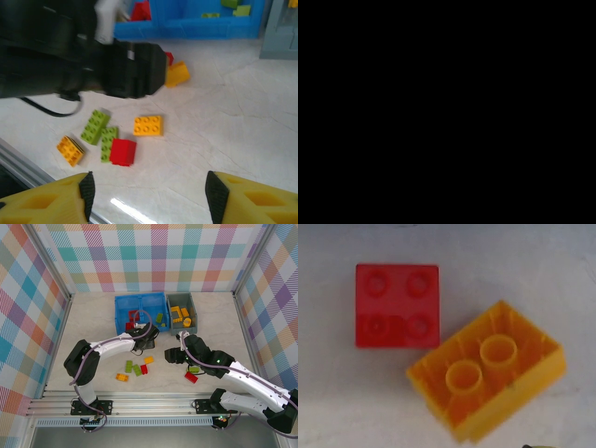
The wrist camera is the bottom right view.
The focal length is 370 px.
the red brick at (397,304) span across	3 cm.
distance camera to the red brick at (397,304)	14 cm.
